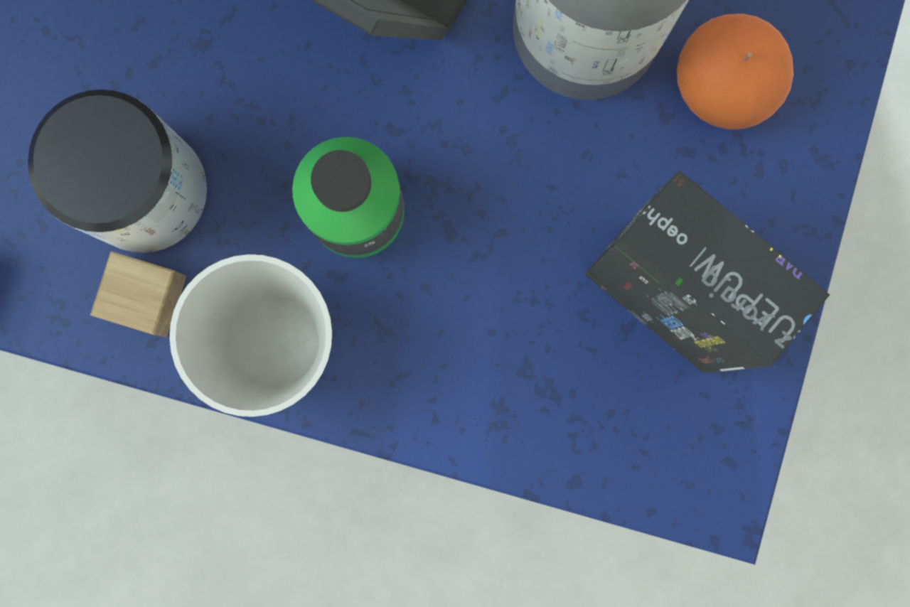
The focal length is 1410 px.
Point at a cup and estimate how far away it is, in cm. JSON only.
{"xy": [250, 335], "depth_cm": 81.7}
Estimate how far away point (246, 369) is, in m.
0.82
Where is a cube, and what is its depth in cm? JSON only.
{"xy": [138, 294], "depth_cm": 78.5}
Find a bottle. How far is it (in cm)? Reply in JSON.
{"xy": [349, 197], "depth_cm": 70.9}
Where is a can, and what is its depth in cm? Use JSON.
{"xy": [116, 172], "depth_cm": 71.7}
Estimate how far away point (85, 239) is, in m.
0.82
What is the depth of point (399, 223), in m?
0.80
